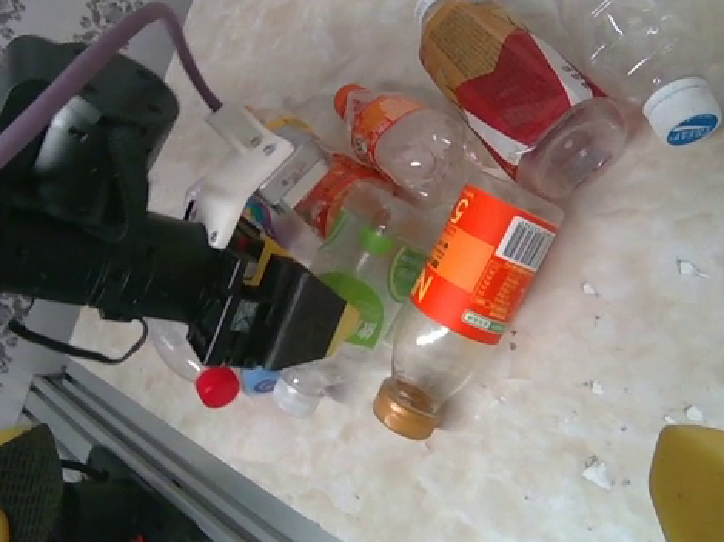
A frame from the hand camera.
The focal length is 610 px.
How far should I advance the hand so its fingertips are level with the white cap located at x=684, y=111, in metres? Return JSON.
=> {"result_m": 0.216}
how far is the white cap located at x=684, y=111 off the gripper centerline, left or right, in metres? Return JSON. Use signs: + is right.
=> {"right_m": 0.161}
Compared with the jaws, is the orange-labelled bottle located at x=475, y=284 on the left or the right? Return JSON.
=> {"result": "right"}
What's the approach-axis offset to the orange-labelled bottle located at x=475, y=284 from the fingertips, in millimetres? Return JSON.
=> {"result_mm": 212}
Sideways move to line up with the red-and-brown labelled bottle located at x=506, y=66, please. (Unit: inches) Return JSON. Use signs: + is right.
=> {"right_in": 3.5}
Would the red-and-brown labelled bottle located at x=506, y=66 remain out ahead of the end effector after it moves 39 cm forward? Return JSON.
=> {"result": false}
